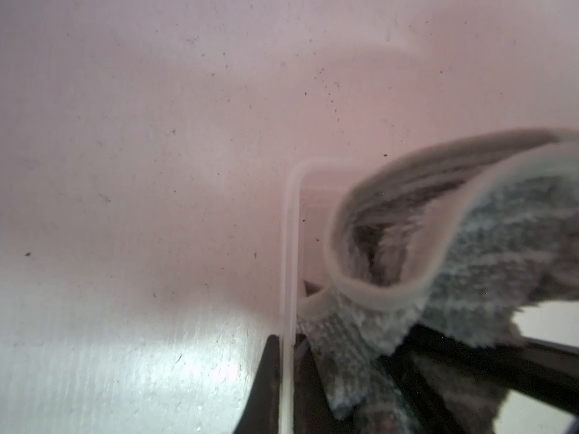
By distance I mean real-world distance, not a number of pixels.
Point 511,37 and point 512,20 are 1.2 cm apart.
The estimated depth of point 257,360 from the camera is 13.1 cm.
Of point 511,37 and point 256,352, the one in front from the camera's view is point 256,352.
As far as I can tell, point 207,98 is 11.3 cm from the camera.
